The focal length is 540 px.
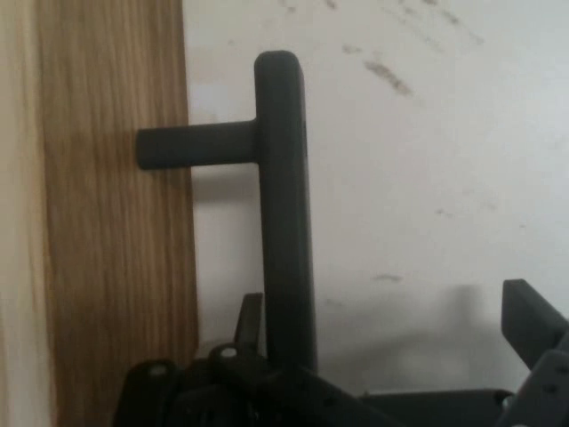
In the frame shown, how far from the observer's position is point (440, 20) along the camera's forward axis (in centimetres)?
22.5

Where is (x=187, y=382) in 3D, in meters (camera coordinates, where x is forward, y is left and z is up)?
(0.123, 0.022, -0.039)

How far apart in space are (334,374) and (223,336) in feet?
0.168

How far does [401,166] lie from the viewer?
0.227 m

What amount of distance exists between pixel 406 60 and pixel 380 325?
0.369ft

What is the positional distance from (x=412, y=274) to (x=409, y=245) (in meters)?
0.012

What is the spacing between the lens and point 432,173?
0.225 m

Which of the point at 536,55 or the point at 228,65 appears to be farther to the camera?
the point at 228,65

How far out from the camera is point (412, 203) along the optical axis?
0.743 feet

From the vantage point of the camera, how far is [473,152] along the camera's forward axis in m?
0.222

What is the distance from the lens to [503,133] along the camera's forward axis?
0.221 metres

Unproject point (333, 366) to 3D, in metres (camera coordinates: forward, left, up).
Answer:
(0.232, -0.021, -0.066)

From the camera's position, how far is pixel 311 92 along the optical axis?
0.766ft

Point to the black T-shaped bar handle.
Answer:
(284,205)

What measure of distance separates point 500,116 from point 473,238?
0.051 metres

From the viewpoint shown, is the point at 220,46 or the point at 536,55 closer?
the point at 536,55

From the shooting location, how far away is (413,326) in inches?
8.91
